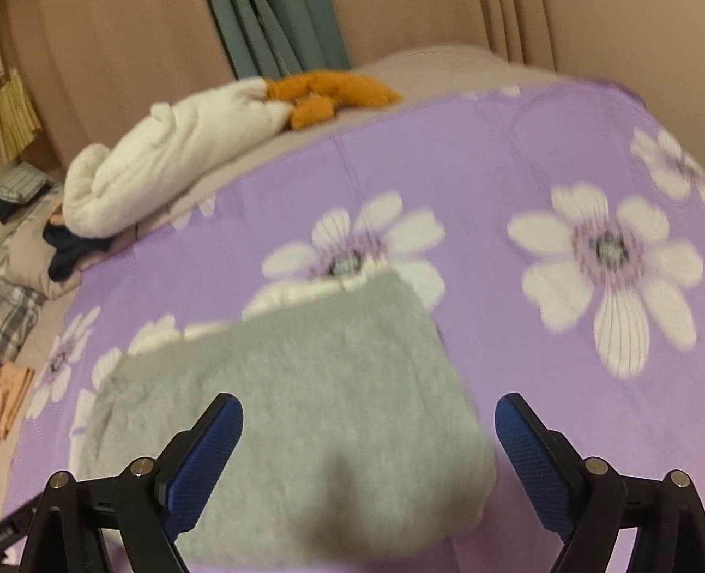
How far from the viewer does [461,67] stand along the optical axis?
787 mm

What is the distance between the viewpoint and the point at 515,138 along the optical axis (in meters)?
0.439

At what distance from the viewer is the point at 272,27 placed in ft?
3.054

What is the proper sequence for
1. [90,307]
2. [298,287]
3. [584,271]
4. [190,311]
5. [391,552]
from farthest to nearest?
1. [90,307]
2. [190,311]
3. [298,287]
4. [584,271]
5. [391,552]

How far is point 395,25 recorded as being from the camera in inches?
38.18

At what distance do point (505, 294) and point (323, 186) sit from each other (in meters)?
0.337

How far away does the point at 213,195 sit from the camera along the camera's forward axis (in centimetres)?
57.5

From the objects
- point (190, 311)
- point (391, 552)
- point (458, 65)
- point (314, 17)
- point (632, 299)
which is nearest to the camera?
point (391, 552)

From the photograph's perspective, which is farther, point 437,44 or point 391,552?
point 437,44

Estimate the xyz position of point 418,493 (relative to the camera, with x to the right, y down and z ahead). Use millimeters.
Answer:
(39, 127, 176)

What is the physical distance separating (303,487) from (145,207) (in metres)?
0.611

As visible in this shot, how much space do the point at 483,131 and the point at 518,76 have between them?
29.7 cm

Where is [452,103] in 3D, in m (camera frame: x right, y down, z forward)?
(0.161, -0.306, 0.484)

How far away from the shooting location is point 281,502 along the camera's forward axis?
198mm

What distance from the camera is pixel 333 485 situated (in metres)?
0.198

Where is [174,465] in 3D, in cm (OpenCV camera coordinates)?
(-4.6, 4.5, 6.9)

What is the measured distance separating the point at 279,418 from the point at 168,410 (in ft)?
0.453

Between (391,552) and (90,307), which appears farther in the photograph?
(90,307)

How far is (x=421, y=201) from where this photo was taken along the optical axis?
1.392 ft

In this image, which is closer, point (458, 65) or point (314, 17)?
point (458, 65)

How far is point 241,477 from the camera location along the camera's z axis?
220mm

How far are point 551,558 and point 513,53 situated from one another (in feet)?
5.048

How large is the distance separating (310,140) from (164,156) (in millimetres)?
283
